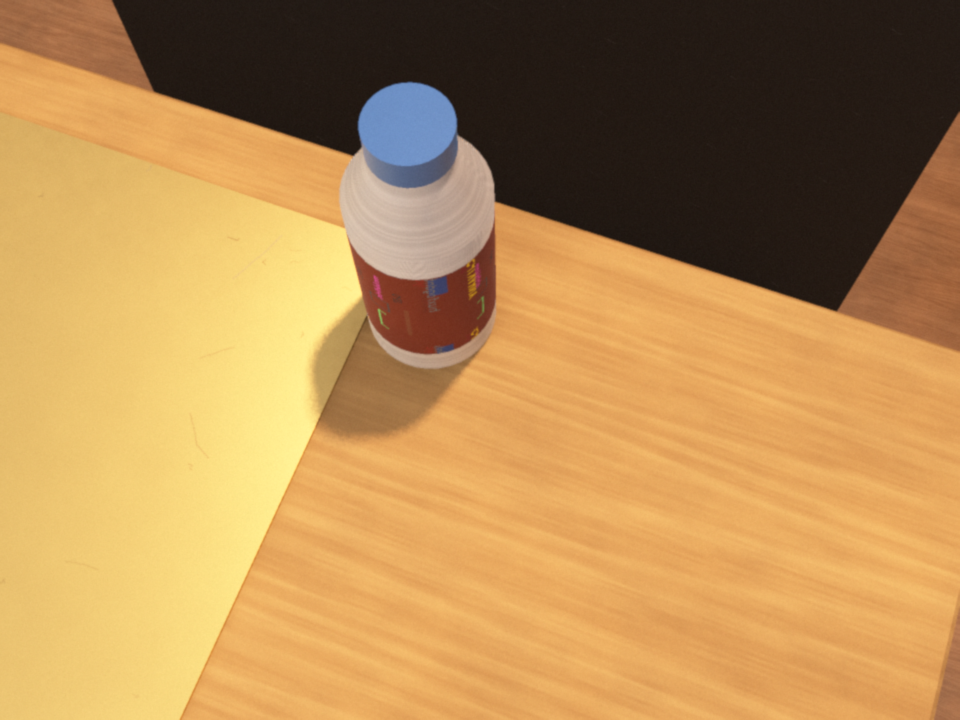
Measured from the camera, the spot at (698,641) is 0.438m away.
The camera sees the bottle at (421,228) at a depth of 0.384m.
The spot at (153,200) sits 0.511m from the camera.
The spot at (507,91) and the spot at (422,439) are 0.669m apart.
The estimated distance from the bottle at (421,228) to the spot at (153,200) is 0.177m.
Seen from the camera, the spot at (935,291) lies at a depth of 1.415m.
